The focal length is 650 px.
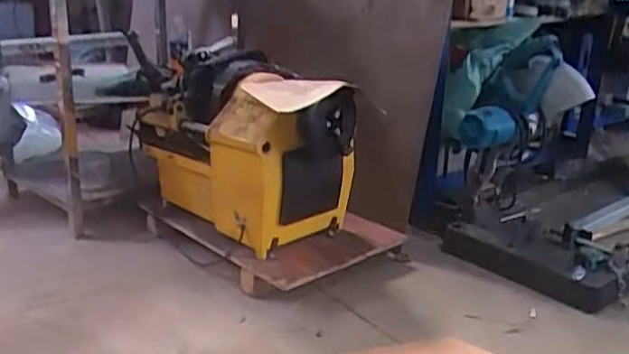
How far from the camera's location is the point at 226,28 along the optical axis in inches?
76.93

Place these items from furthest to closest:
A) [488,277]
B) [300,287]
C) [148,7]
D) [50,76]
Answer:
[148,7]
[50,76]
[488,277]
[300,287]

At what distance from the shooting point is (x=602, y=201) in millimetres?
2028

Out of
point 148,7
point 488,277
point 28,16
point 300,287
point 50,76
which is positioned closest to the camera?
point 300,287

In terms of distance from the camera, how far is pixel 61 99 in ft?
5.707

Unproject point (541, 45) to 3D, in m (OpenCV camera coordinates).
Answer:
(0.598, -0.346, 1.715)

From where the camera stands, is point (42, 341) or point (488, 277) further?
point (488, 277)

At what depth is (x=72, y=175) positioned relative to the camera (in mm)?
1882

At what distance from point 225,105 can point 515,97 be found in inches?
28.25

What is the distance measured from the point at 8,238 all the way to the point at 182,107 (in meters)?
0.598

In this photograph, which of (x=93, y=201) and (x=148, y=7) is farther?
(x=148, y=7)

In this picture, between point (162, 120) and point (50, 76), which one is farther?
point (50, 76)

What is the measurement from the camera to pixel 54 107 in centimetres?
176.4

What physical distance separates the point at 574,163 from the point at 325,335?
1.561 metres

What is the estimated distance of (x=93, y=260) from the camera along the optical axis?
166.4 cm

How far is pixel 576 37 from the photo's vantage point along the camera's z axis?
7.754 feet

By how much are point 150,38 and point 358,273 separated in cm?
119.3

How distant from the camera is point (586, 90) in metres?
1.665

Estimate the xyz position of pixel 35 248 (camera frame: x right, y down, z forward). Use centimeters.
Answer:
(-72.8, 18.8, 170.1)

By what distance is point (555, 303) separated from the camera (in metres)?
1.573

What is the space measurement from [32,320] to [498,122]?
1.219 metres

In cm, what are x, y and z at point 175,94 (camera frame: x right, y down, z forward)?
(-34.4, -20.5, 161.7)

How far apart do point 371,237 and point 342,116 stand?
368 mm
